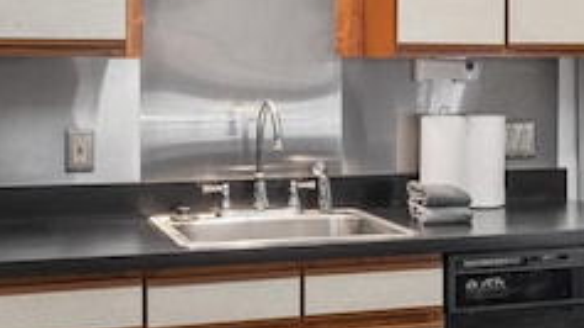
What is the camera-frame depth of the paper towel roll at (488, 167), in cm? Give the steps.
Opposite edges: (487, 114), (484, 209)
Actual span parallel to the image plane ≈ 28.9 cm
Apparent span = √((487 − 484)² + (209 − 114)²) = 95 px
Focal length ≈ 1130 px
Distance = focal length × actual span ÷ apparent span = 1130 × 28.9 ÷ 95 = 343.8 cm
